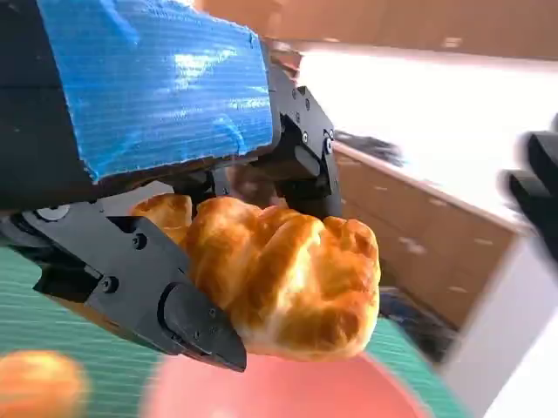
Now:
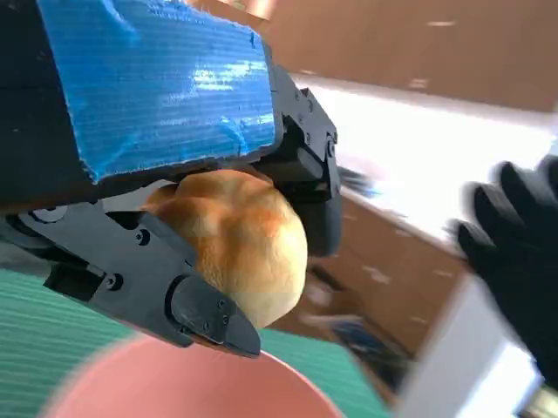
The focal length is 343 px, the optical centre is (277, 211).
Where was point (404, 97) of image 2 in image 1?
[436, 58]
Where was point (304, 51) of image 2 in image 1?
[326, 18]
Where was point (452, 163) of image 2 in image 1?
[491, 125]
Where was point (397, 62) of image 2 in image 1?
[427, 20]
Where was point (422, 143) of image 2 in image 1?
[456, 106]
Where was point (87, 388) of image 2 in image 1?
[176, 371]
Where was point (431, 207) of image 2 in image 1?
[468, 174]
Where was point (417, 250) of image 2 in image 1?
[454, 219]
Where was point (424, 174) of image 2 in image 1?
[459, 139]
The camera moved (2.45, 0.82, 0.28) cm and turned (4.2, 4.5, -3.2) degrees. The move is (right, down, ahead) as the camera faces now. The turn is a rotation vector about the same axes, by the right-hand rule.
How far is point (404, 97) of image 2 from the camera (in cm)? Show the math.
Same point in image 1: (436, 58)
Lens distortion: small
Without the rotation = (436, 58) rotated by (-4.2, -4.5, 3.2) degrees = (408, 99)
Disparity in x = 408 − 404 = 4 px, too small to triangulate
Depth ≈ 201.2 cm
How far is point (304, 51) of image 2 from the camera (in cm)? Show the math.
Same point in image 1: (326, 18)
Lens distortion: small
Without the rotation = (326, 18) rotated by (-4.2, -4.5, 3.2) degrees = (307, 54)
Disparity in x = 307 − 304 = 3 px, too small to triangulate
Depth ≈ 272.6 cm
